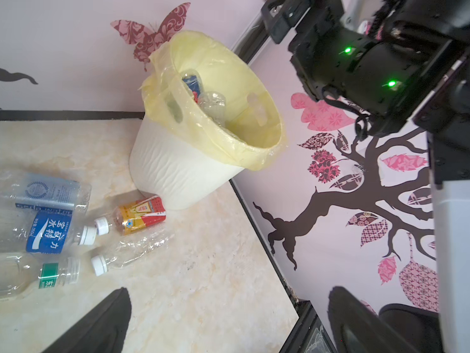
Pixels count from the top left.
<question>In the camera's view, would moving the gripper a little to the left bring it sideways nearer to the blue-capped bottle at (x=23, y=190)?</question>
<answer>Yes</answer>
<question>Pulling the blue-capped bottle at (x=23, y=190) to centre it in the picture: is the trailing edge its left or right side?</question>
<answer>Left</answer>
